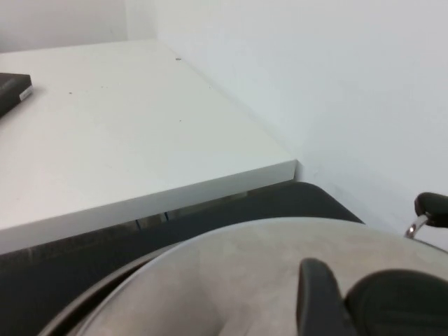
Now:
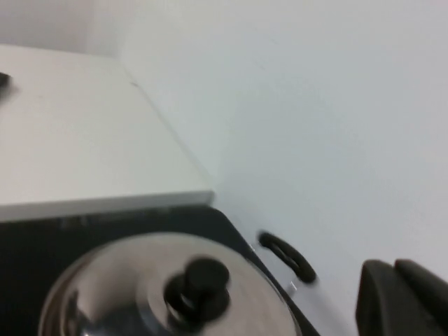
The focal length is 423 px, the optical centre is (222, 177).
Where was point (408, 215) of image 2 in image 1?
out of view
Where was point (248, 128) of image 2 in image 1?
[332, 49]
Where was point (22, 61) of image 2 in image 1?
[49, 62]
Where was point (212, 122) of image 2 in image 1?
[277, 64]
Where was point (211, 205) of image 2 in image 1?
[300, 180]
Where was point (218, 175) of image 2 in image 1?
[300, 136]
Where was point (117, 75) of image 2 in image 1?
[158, 55]
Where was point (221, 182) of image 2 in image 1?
[307, 144]
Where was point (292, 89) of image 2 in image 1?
out of view
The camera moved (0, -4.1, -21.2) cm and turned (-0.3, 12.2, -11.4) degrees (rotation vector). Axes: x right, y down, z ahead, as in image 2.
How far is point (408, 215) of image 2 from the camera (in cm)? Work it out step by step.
In image 1: out of view, so can't triangulate
Depth by eye ≈ 47.6 cm
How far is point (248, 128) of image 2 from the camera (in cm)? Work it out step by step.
In image 1: (332, 49)
Lens distortion: small
Corrected for the turn = (332, 49) rotated by (0.3, -12.2, 11.4) degrees = (262, 66)
Shift in y = 66 - 128 = -62 px
Pixels from centre = 66 - 177 = -111 px
Depth = (focal length × move down - pixels from centre × move ahead) / shift = (423 × (-4.1) - (-111) × (-21.2)) / (-62) = (-1734.3 - 2353.2) / (-62) = -4087.5 / (-62) = 65.9 cm
